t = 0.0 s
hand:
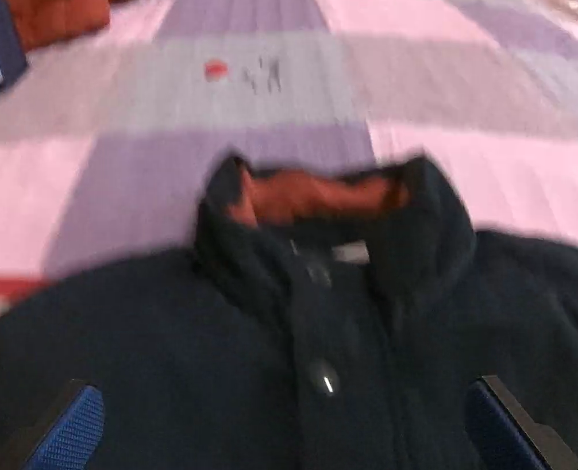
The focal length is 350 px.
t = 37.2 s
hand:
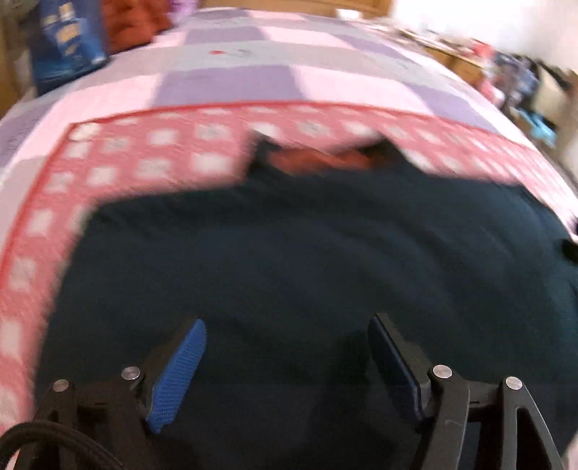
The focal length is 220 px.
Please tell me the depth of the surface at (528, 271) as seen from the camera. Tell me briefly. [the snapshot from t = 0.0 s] 0.229 metres from the camera.
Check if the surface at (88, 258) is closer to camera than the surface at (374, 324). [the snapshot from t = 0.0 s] no
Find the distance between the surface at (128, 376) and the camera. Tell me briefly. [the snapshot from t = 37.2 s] 0.058 metres, roughly.
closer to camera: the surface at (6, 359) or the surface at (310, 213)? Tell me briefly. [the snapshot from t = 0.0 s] The surface at (6, 359), I think.
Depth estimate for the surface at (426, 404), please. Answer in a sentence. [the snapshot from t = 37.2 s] The camera is 0.054 metres from the surface at (426, 404).
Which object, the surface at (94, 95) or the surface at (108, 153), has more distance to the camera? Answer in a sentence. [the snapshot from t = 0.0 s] The surface at (94, 95), it's more distant.
